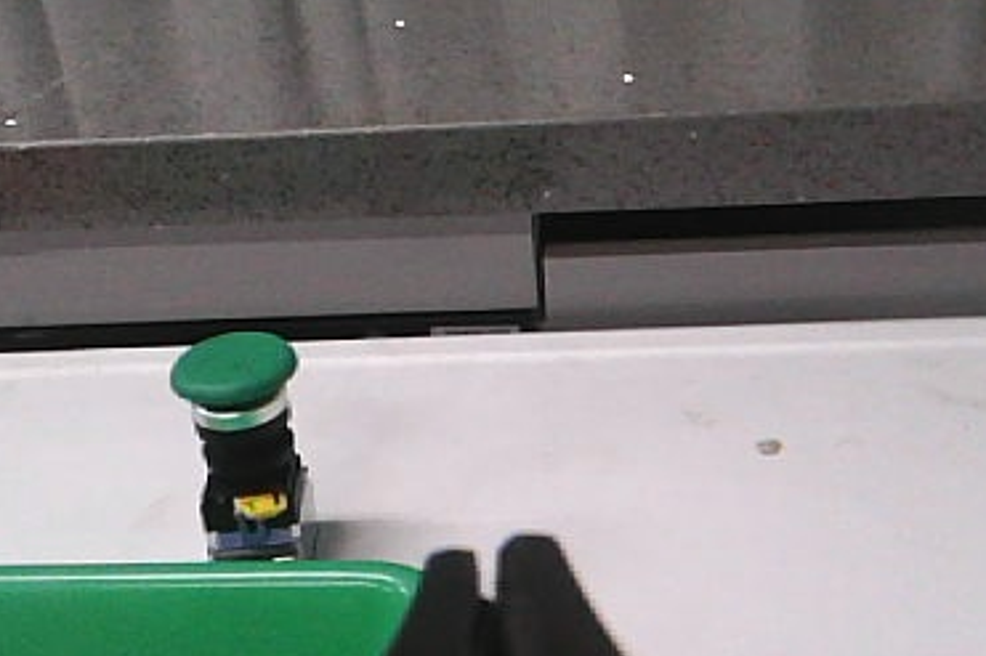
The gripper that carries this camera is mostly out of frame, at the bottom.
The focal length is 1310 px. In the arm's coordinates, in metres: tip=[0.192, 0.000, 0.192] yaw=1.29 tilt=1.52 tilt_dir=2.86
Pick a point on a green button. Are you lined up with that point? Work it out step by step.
Green button: at (240, 444)
Spot straight below the gripper: below the picture
Offset right in the picture ≈ -0.085 m
Offset up in the picture ≈ 0.247 m
Picture right, in the arm's axes = (cos(yaw), sin(yaw)) = (cos(1.29), sin(1.29)) = (0.277, 0.961)
Picture up, in the arm's axes = (-sin(yaw), cos(yaw)) = (-0.961, 0.277)
Move = offset right × picture right + offset up × picture up = -0.085 × (0.277, 0.961) + 0.247 × (-0.961, 0.277) = (-0.261, -0.013) m
Goal = tip + move = (0.192, 0.000) + (-0.261, -0.013) = (-0.069, -0.013) m
Length of the move = √((-0.261)² + (-0.013)²) = 0.261 m
Lined up (within 0.02 m)? 0.261 ≥ 0.02, so no
